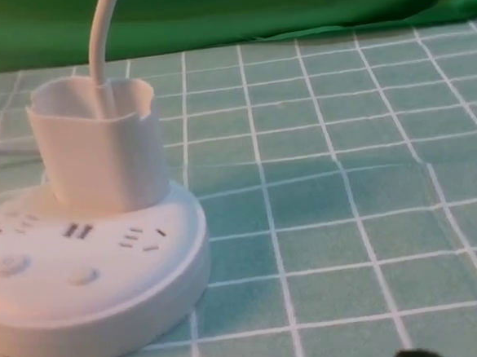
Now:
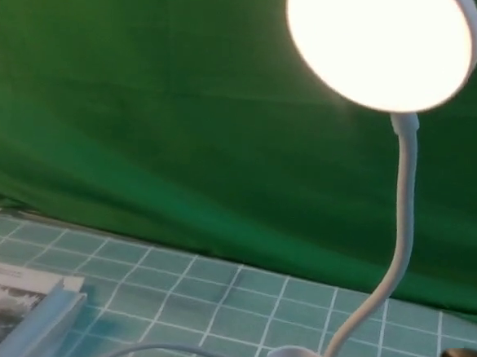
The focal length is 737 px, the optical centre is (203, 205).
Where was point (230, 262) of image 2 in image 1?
[7, 72]
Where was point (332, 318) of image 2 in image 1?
hidden
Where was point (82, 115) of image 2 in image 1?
out of view
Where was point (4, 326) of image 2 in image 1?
out of view
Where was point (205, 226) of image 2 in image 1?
out of view
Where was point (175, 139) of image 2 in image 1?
out of view
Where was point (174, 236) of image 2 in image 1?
out of view
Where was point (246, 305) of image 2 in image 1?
hidden
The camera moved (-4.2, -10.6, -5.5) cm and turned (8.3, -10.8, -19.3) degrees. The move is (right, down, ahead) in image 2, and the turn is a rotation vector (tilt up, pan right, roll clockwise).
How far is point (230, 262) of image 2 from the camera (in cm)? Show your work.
Same point in image 1: (7, 72)
Lens distortion: small
With the camera's turn undone = (7, 72) rotated by (-8.3, 10.8, 19.3) degrees = (185, 149)
Shift in y = 149 - 262 = -113 px
Pixels from centre = 149 - 205 = -56 px
Depth = (focal length * move down - pixels from centre * move ahead) / shift = (737 * (-10.6) - (-56) * (-5.5)) / (-113) = (-7812.2 - 308) / (-113) = -8120.2 / (-113) = 71.9 cm
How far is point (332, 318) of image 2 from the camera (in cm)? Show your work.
Same point in image 1: hidden, so can't triangulate
Depth by eye: about 65.1 cm
